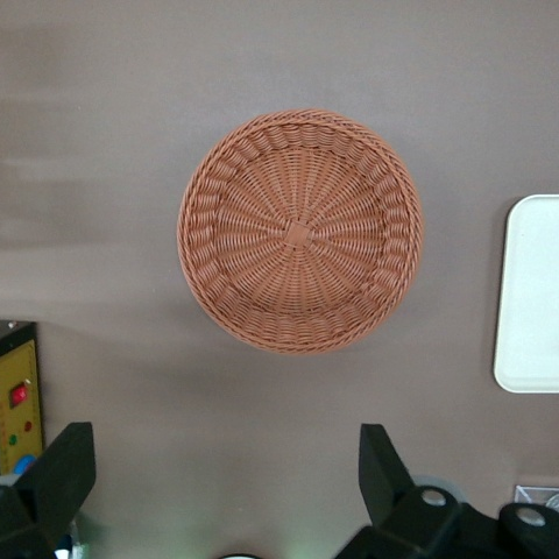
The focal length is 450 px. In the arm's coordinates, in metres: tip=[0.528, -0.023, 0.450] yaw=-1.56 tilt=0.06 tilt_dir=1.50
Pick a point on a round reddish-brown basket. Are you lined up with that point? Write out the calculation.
Round reddish-brown basket: at (301, 220)
Where the gripper would land: (273, 272)
Gap right in the image ≈ 0.036 m
Gap up in the image ≈ 0.067 m
Image right, in the arm's axes = (cos(yaw), sin(yaw)) = (cos(-1.56), sin(-1.56)) = (0.011, -1.000)
Image up, in the arm's axes = (-sin(yaw), cos(yaw)) = (1.000, 0.011)
Move = gap right · image right + gap up · image up = 0.036 · (0.011, -1.000) + 0.067 · (1.000, 0.011) = (0.067, -0.035) m
Target = tip + move = (0.528, -0.023) + (0.067, -0.035) = (0.595, -0.058) m
Length of the move = √(0.067² + (-0.035)²) = 0.076 m
Lined up (within 0.02 m)? 0.076 ≥ 0.02, so no
